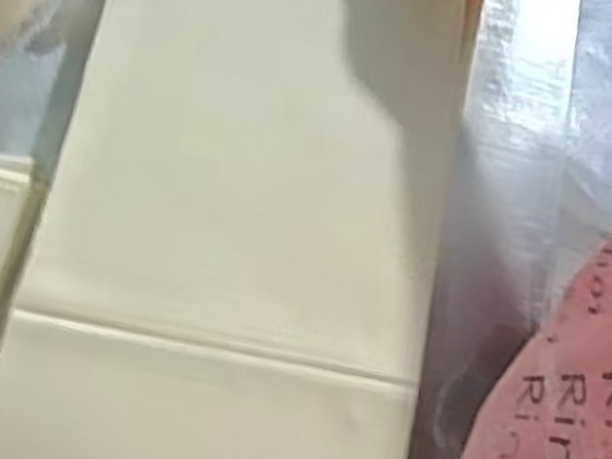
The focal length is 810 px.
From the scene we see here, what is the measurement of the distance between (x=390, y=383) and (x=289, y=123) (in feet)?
0.65

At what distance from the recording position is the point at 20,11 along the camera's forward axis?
618mm

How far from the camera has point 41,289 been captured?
50.4cm

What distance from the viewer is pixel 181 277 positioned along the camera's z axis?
512mm

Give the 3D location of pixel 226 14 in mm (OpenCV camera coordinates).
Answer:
(-59, -156, 589)

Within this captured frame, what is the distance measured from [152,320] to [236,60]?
0.661ft

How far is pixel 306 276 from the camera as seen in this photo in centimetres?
52.4

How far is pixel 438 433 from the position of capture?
520 millimetres

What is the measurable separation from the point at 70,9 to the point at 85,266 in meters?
0.23

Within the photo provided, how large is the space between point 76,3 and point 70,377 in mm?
301

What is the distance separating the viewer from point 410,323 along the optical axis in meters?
0.52

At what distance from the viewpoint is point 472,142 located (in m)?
0.59

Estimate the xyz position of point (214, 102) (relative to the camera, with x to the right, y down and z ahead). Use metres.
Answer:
(-0.066, -0.090, 0.572)

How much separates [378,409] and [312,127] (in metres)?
0.20

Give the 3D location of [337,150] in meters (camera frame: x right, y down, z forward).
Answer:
(0.021, -0.055, 0.567)

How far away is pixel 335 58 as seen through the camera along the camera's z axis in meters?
0.59

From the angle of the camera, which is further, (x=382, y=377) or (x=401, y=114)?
(x=401, y=114)

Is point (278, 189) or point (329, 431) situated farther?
point (278, 189)

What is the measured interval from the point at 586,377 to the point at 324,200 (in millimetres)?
260

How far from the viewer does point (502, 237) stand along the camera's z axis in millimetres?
568
